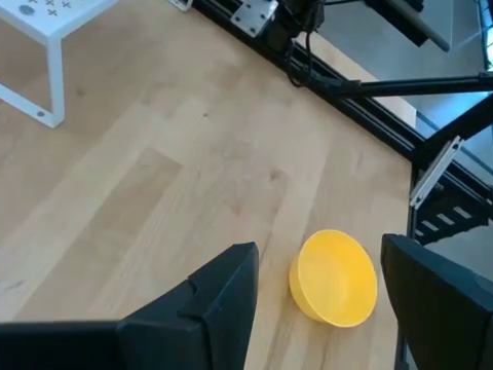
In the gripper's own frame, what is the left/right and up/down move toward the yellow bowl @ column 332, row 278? Right 51 mm; down 213 mm.
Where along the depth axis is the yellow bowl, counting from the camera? Roughly 451 mm.
